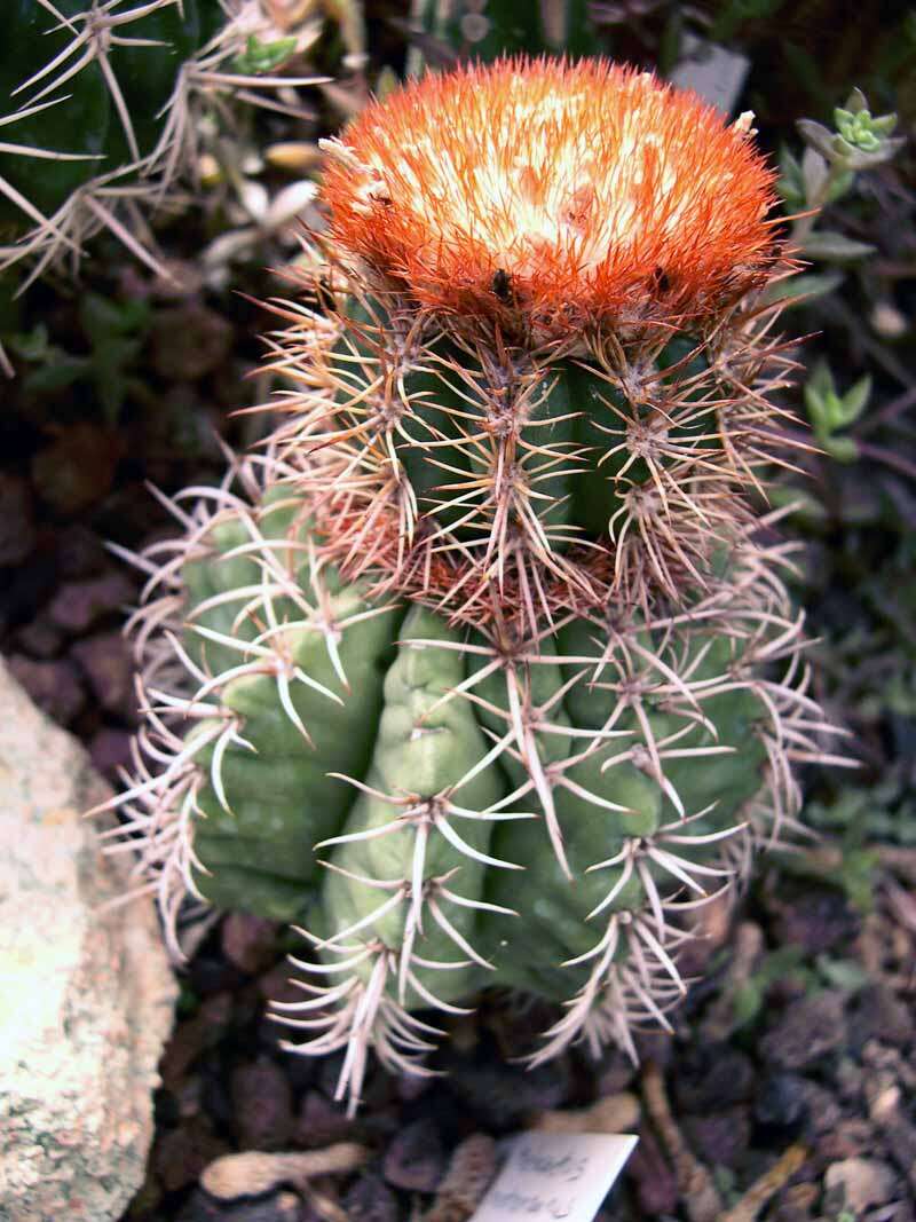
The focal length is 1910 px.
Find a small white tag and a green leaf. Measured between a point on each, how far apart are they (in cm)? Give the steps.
Small white tag: at (711, 72), depth ~ 41.7 cm
Green leaf: at (835, 247), depth ~ 39.2 cm
Gap across the image ~ 4.8 cm
Depth gap = 41.7 - 39.2 = 2.5 cm
Distance = sqrt(gap across the image**2 + depth gap**2) = sqrt(4.8**2 + 2.5**2) = 5.4 cm
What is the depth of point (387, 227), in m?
0.310
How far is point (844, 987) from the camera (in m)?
0.416
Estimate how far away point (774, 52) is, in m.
0.445
